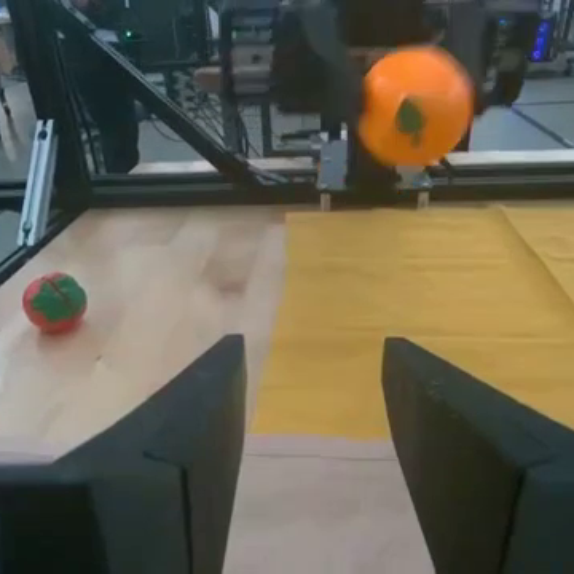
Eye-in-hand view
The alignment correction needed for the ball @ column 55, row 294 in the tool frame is 16.5cm to the left and 8.4cm down.
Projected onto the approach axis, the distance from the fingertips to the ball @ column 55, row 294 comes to 25.3cm.
